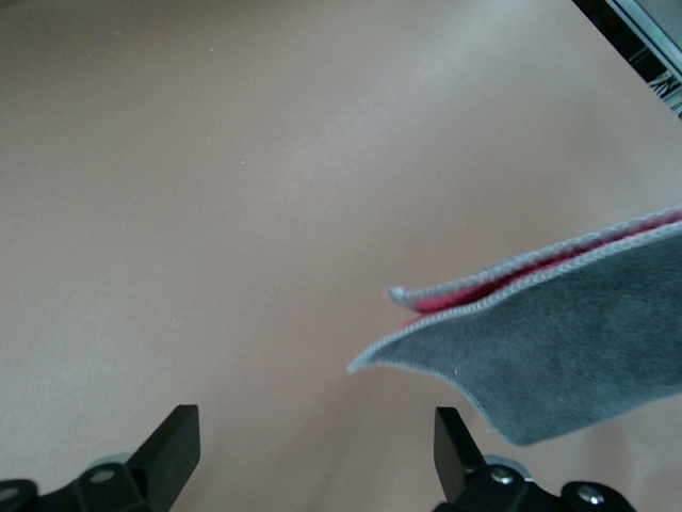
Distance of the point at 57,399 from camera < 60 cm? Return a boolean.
true
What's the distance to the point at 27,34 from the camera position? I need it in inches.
14.6 in
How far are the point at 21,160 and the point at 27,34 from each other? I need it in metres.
0.135 m
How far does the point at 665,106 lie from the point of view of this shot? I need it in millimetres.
1165 mm
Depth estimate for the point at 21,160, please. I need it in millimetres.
327 mm
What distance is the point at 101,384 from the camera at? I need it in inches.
11.5 in
